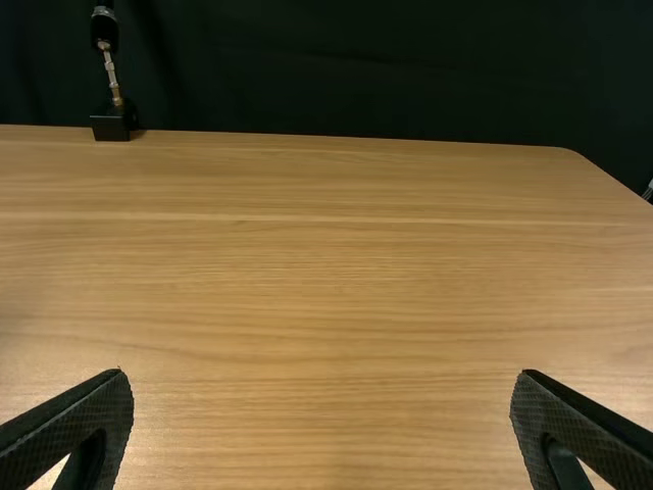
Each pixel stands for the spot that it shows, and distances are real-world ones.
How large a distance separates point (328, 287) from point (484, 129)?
1.619 ft

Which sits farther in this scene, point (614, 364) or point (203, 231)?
point (203, 231)

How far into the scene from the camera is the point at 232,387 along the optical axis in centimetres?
25.3

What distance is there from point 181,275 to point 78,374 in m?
0.11

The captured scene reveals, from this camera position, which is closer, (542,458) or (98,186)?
(542,458)

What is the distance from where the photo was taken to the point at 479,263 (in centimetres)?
37.5

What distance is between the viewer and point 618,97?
64.6cm

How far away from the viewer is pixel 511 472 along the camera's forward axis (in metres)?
0.22

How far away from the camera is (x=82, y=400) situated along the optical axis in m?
0.08

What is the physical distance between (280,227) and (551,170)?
0.41 metres

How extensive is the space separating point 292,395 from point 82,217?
0.949 feet

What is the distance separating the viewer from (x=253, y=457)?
0.22 m

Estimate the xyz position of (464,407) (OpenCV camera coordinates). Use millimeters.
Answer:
(93, 103, 252)

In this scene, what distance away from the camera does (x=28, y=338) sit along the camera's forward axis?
0.894 feet

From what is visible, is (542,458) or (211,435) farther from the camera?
(211,435)

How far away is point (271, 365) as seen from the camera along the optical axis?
26.8 cm

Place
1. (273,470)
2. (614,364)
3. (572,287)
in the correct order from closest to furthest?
(273,470)
(614,364)
(572,287)

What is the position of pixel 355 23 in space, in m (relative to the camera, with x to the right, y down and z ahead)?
(0.053, -0.333, 0.586)

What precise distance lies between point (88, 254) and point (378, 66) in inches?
19.47

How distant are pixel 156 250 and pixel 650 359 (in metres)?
0.41

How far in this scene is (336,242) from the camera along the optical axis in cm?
38.7

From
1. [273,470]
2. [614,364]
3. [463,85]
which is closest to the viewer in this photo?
[273,470]

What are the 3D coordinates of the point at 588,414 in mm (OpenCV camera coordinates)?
(47, 29, 68)
